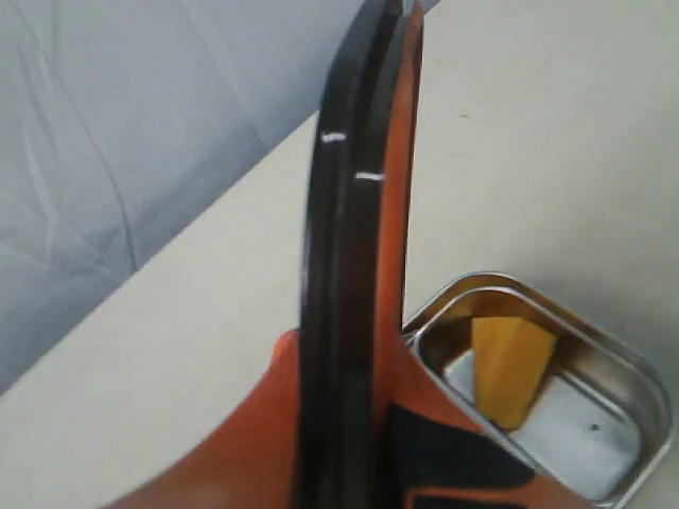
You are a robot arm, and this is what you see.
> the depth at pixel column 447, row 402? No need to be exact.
approximately 85 mm
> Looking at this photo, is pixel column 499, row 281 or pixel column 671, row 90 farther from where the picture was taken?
pixel column 671, row 90
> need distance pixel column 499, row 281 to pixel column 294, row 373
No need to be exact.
approximately 294 mm
